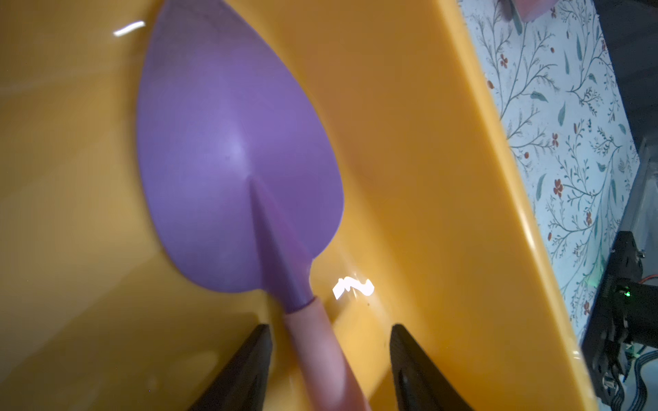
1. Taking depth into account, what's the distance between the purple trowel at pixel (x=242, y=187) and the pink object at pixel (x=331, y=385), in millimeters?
76 mm
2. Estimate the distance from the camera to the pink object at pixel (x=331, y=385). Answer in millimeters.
83 mm
